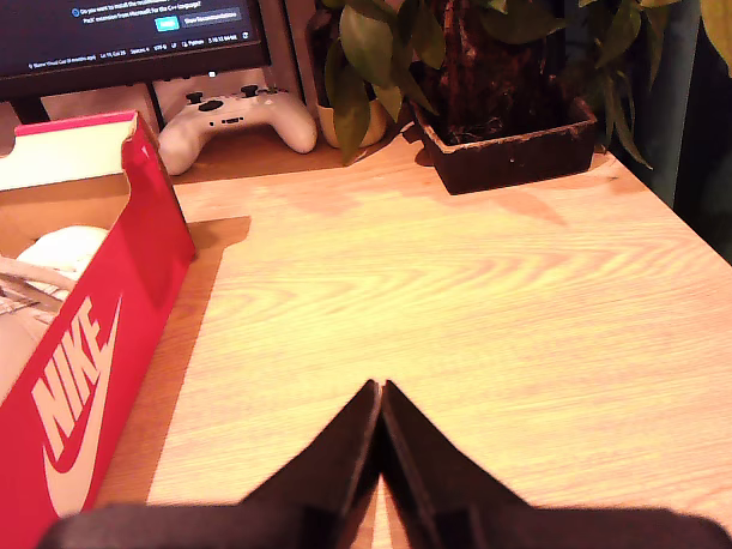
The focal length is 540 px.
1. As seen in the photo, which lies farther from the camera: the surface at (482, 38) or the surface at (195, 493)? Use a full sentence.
Of the surface at (482, 38) and the surface at (195, 493), the more distant from the viewpoint is the surface at (482, 38).
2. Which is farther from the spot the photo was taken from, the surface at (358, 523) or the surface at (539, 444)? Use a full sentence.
Between the surface at (358, 523) and the surface at (539, 444), the more distant from the lens is the surface at (539, 444).
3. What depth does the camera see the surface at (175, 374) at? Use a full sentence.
In this image, the depth of the surface at (175, 374) is roughly 316 millimetres.
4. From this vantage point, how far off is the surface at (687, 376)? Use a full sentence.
The z-distance from the camera to the surface at (687, 376) is 261 millimetres.
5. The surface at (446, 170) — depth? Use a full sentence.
In this image, the depth of the surface at (446, 170) is roughly 421 millimetres.
